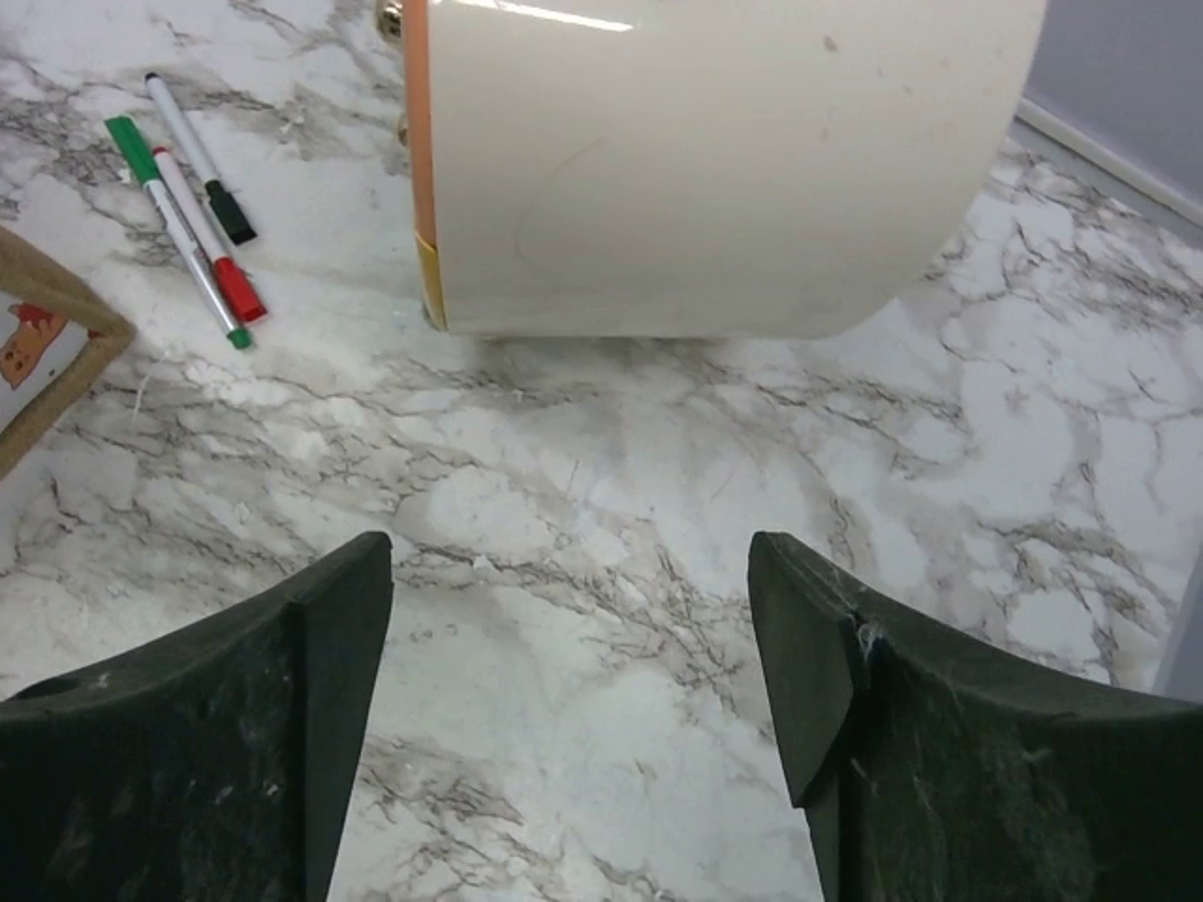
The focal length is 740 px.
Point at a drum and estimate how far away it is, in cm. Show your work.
Location: (715, 170)
Edges: (412, 169), (987, 169)
Size in pixels = 987 − 412 = 575 px
True size ≈ 16.6 cm
Distance = focal length × true size ÷ size in pixels = 740 × 16.6 ÷ 575 = 21.4 cm
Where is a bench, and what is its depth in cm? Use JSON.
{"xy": [621, 566], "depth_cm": 39.4}
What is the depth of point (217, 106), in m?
0.401
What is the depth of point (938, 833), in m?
0.071
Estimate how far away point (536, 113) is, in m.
0.190
